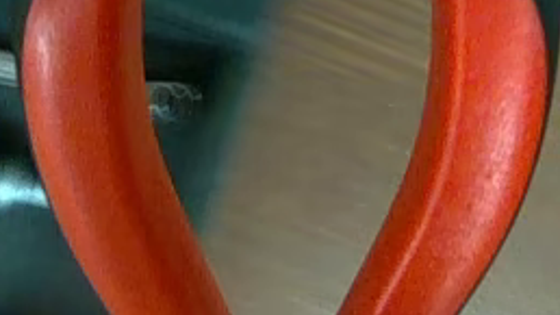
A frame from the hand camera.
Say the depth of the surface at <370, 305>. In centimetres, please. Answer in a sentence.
Measured from the camera, the surface at <370, 305> is 7.4 cm away.
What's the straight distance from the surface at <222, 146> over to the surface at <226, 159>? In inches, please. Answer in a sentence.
Between the surface at <222, 146> and the surface at <226, 159>, the distance is 0.2 in.
